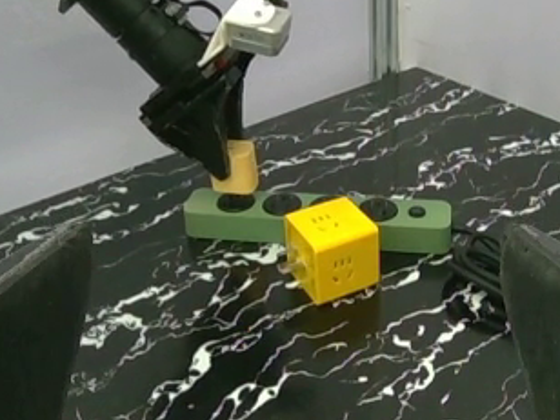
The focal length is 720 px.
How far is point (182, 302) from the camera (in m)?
0.60
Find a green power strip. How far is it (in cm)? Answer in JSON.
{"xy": [413, 224], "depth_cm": 62.8}
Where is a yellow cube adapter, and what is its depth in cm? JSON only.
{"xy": [333, 239], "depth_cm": 56.6}
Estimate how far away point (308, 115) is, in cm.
90.1
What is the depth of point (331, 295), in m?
0.58
